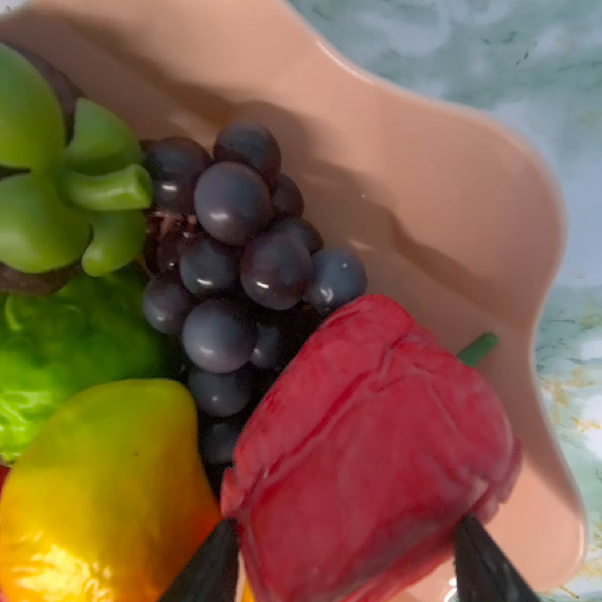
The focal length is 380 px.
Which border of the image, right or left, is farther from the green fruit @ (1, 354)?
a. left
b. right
b
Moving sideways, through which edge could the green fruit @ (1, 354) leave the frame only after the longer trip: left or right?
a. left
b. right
b
